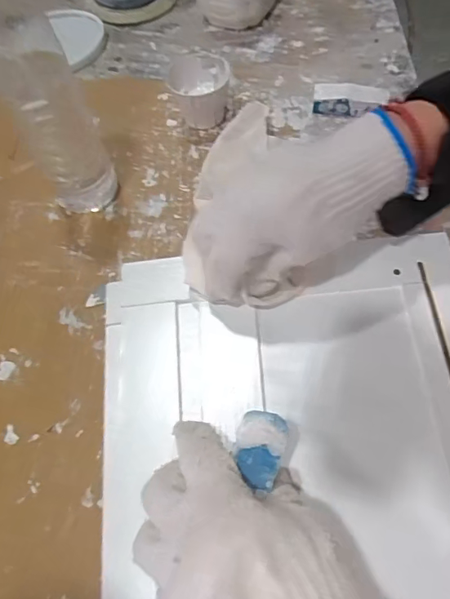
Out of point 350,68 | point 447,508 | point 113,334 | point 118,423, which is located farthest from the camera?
point 350,68

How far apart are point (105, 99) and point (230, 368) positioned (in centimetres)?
38.2

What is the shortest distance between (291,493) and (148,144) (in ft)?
1.275

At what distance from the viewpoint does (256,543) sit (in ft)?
0.596

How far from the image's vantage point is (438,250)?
1.056ft

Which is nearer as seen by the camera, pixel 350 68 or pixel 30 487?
pixel 30 487

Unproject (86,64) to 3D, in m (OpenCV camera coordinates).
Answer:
(-0.165, -0.280, 0.591)

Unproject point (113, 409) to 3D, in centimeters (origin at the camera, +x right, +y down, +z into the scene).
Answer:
(-7.5, 7.5, 32.0)

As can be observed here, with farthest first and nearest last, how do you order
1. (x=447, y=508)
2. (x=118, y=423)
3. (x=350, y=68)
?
1. (x=350, y=68)
2. (x=118, y=423)
3. (x=447, y=508)

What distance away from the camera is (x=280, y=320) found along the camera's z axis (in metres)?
0.311

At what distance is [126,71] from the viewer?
57.2cm

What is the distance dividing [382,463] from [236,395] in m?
0.095

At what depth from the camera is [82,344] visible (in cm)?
38.7

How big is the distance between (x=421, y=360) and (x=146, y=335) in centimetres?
18.3

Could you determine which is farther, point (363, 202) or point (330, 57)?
point (330, 57)

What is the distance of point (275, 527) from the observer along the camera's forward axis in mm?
187

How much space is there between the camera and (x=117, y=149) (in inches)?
19.52

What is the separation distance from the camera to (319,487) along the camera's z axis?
0.257 m

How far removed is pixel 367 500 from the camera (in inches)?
9.89

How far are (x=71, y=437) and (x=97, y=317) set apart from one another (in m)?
0.101

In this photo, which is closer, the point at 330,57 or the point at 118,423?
the point at 118,423

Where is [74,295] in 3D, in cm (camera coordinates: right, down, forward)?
(-12.9, -0.3, 41.3)

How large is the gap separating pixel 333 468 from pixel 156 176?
1.078ft
